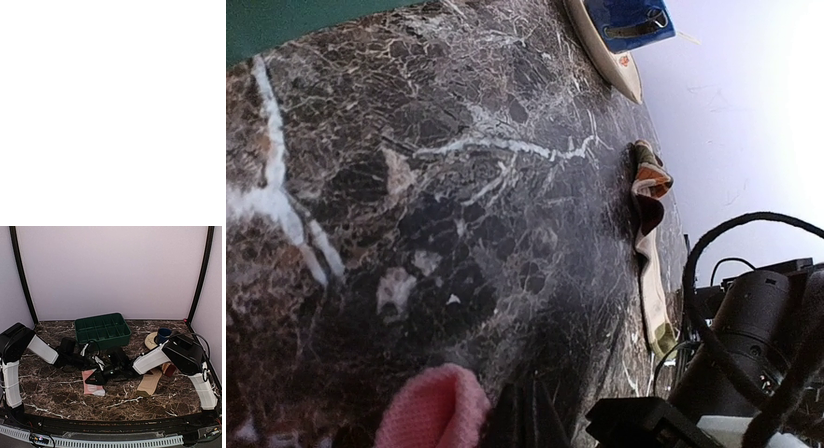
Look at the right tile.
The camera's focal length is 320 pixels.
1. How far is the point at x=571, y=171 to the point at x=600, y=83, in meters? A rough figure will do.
approx 0.17 m
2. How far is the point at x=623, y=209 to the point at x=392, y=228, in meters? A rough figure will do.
approx 0.23 m
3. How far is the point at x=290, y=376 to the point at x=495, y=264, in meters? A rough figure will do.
approx 0.08 m
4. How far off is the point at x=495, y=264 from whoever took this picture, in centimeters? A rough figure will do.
The depth is 12 cm.
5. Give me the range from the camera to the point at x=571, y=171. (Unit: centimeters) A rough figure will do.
Maybe 20 cm.
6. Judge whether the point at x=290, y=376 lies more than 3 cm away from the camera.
yes
